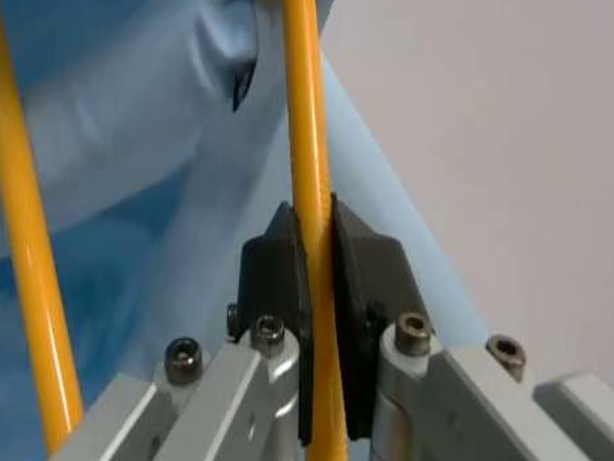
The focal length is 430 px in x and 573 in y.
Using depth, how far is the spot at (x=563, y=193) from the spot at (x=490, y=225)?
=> roughly 8.5 centimetres
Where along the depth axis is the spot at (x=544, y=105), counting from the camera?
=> roughly 52.2 centimetres
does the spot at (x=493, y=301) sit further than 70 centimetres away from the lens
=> nope
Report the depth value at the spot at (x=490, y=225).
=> roughly 54.5 centimetres
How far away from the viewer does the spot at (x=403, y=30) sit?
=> roughly 53.1 centimetres
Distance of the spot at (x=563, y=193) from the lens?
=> roughly 53.0 centimetres
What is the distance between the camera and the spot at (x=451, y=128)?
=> roughly 53.8 centimetres
